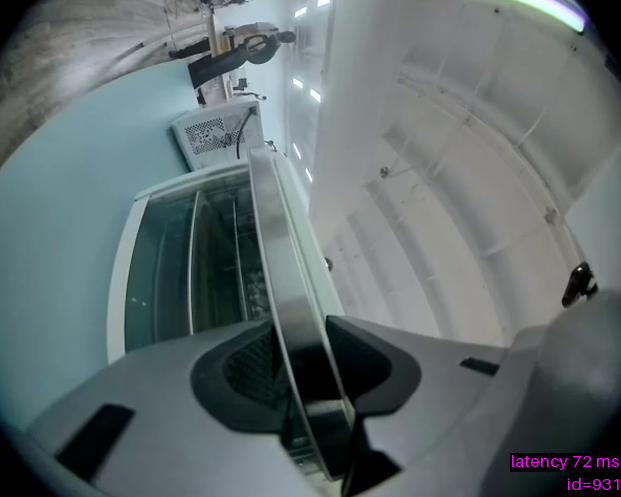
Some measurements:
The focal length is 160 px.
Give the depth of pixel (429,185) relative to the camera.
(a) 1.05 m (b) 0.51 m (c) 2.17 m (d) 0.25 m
(c)

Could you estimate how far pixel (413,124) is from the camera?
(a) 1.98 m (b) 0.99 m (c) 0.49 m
(a)

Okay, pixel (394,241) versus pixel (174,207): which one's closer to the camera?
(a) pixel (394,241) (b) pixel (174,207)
(b)

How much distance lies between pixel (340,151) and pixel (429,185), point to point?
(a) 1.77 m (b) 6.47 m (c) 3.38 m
(a)

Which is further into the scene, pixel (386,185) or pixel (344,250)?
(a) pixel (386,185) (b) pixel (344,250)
(b)

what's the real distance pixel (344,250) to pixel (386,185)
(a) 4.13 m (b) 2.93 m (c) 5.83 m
(b)

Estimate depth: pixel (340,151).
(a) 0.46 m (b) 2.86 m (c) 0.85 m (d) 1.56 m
(b)

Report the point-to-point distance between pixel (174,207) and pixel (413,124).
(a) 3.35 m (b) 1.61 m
(a)

